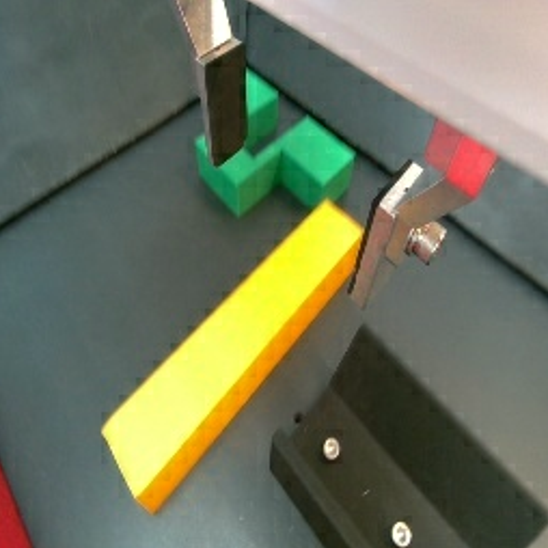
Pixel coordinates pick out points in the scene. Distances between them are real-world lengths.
Pixel (50, 531) and pixel (29, 175) sit about 22.7 centimeters from each other.
In the depth comparison of pixel (50, 531) and pixel (177, 236), the closer one is pixel (50, 531).
Pixel (152, 415) lies at roughly 18.8 centimeters from the camera.
Pixel (458, 214) sits 30.6 centimeters from the camera.
Looking at pixel (29, 175) and pixel (139, 436), what sits nearer the lens is pixel (139, 436).
The camera is separated from pixel (432, 400) by 19.8 centimeters.
The distance of pixel (152, 415) from pixel (432, 400) is about 16.2 centimeters.
